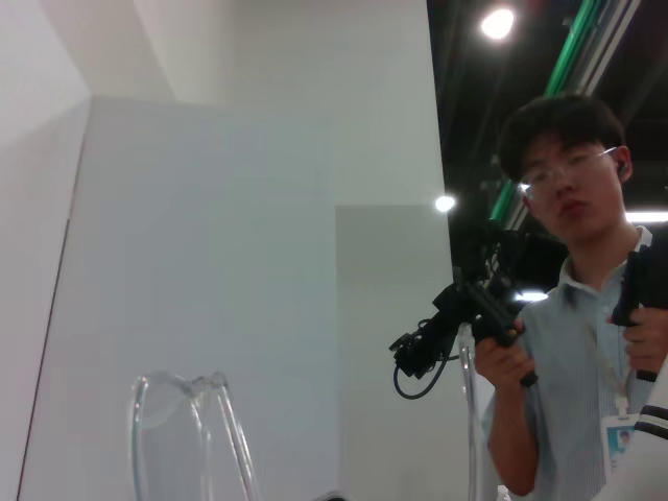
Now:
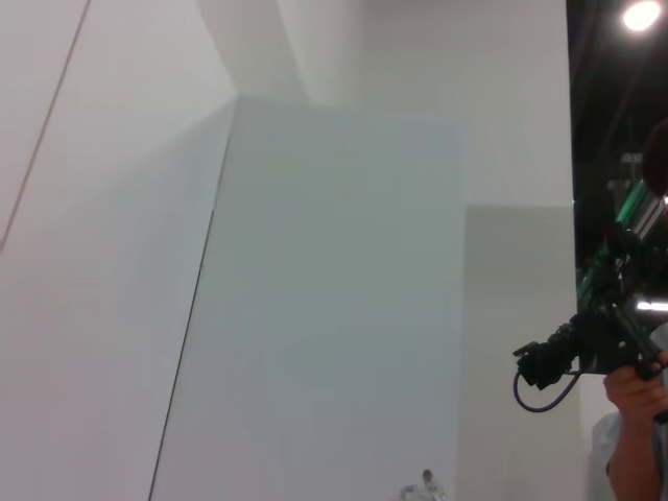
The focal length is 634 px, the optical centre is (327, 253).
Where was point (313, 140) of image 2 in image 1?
[176, 140]
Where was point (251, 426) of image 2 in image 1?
[122, 442]
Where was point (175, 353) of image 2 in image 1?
[33, 372]
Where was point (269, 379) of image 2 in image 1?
[141, 390]
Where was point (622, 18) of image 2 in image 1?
[481, 26]
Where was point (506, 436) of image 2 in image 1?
[399, 429]
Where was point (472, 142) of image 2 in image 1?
[349, 145]
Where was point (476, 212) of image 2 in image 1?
[357, 213]
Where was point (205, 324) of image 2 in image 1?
[66, 338]
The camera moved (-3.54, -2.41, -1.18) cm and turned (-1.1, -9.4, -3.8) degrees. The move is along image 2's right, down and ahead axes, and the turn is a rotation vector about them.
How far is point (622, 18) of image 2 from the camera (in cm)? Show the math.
Same point in image 1: (481, 26)
Lens distortion: small
Corrected for the turn = (481, 26) rotated by (1.1, 9.4, 3.8) degrees = (615, 13)
Parallax in x = 615 - 622 = -7 px, too small to triangulate
Depth by eye: about 410.1 cm
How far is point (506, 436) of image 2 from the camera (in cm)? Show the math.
Same point in image 1: (399, 429)
Lens distortion: small
Corrected for the turn = (399, 429) rotated by (1.1, 9.4, 3.8) degrees = (495, 429)
Parallax in x = 495 - 506 = -11 px
Pixels from centre = 495 - 327 = 168 px
Depth = (focal length * move right - pixels from centre * move ahead) / parallax = (634 * (-3.54) - 168 * (-1.18)) / (-11) = (-2244.36 - (-198.24)) / (-11) = -2046.12 / (-11) = 186.0 cm
